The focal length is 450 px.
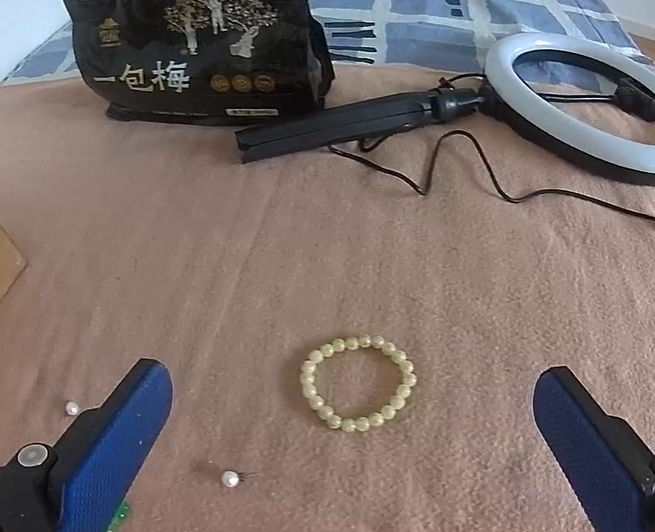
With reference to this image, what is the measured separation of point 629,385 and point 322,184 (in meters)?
0.258

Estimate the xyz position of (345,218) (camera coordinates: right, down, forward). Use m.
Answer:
(0.012, -0.033, 0.312)

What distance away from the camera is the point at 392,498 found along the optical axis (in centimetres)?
20.5

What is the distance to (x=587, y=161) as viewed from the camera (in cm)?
32.0

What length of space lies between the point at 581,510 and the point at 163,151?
1.340 ft

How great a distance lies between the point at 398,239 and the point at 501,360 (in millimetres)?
106

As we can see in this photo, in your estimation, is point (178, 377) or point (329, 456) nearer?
point (329, 456)

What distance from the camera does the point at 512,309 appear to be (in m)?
0.263

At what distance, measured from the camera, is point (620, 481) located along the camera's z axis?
0.207 feet

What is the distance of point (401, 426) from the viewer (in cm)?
22.7

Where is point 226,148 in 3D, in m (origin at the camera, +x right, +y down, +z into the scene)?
(-0.087, -0.099, 0.363)

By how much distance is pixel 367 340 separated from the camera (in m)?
0.254

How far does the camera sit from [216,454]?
0.224 meters

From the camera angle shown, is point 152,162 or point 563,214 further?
point 152,162

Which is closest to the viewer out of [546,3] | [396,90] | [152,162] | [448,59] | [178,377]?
[178,377]

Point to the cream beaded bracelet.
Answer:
(358, 393)

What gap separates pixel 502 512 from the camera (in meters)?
0.194

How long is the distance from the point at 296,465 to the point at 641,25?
1.710 meters
